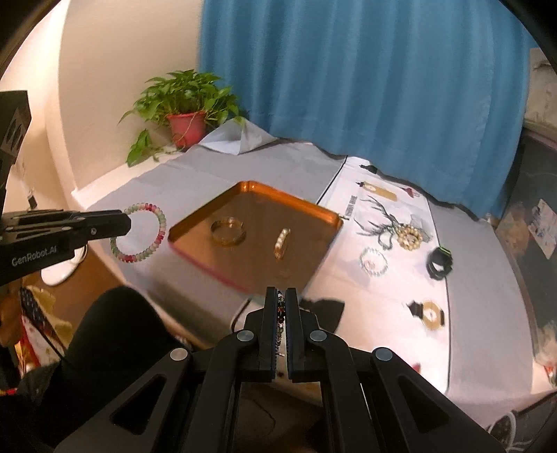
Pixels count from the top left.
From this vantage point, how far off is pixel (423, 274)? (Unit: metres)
About 0.339 metres.
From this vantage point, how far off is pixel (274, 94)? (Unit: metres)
About 0.671 metres.
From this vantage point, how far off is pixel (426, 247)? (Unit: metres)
About 0.402 metres.
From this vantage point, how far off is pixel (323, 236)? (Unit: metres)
About 0.395 metres.
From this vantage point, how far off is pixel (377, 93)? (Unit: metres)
About 0.543 metres.
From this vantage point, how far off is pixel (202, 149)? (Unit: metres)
About 0.706 metres.
